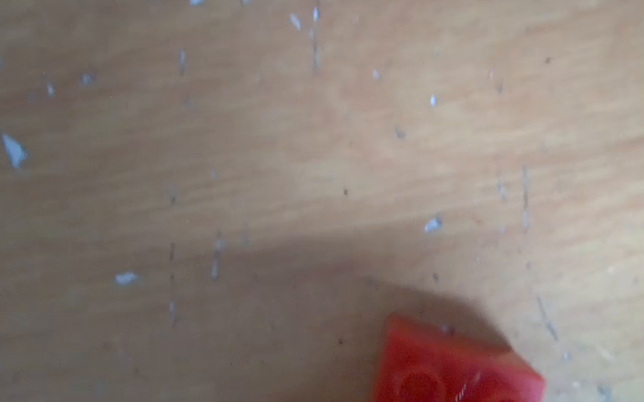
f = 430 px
Input: Depth of the spot at [515, 323] from the viewer? Answer in a sentence.
Output: I'd say 9.3 cm.
Input: what is distance of the spot at [435, 145] to the camera
Answer in a sentence.
Output: I'd estimate 9.7 cm.
Input: Report the depth value at the spot at [240, 269]. Tell me briefly.
Output: Around 10.1 cm.
Input: how far apart the spot at [435, 145] and the spot at [249, 83]
Tell me briefly.
Output: Close to 4.5 cm.
Input: Give the 3D distance separating the spot at [577, 173] and the spot at [8, 148]. Answer in a sentence.
Output: They're about 13.1 cm apart.
Input: How far back from the lens is the spot at [343, 306]? Answer in a sentence.
Output: It's about 9.8 cm away.
